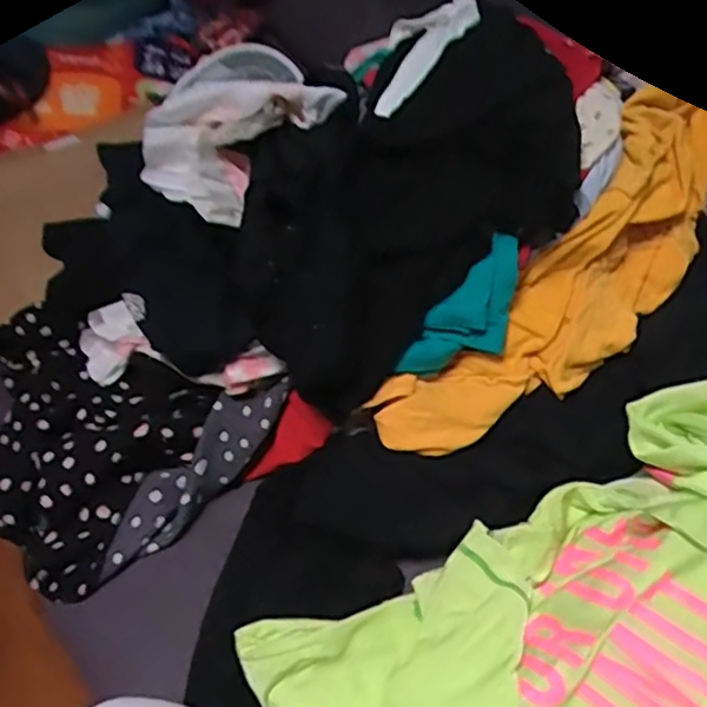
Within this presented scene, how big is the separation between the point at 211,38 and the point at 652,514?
1.078 m

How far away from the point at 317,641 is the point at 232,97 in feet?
1.677

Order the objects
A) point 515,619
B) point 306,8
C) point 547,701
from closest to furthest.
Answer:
1. point 547,701
2. point 515,619
3. point 306,8

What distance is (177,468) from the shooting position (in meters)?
0.709

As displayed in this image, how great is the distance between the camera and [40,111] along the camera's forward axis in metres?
1.026

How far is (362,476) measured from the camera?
681mm

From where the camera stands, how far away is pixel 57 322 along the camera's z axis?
886mm

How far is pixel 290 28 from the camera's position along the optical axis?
1.236 meters

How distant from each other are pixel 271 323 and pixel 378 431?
14.8 centimetres

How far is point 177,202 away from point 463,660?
485 mm

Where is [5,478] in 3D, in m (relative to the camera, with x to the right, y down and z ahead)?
(-0.349, 0.126, 0.704)

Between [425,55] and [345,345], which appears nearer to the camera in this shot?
[345,345]

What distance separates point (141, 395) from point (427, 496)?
12.36 inches

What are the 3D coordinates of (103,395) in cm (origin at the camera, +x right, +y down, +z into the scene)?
(-26.6, 4.5, 74.7)

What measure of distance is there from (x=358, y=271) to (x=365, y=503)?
8.80 inches

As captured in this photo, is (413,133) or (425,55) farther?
(425,55)

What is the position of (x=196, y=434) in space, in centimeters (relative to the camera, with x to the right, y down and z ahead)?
(-15.7, 8.1, 70.1)

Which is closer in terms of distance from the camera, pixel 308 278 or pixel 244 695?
pixel 244 695

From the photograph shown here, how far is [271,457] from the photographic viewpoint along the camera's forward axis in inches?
28.57

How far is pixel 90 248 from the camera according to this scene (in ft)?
3.135

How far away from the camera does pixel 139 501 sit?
0.682 metres

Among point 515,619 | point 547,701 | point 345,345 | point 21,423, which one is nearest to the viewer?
point 547,701

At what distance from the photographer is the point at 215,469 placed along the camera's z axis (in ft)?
2.274
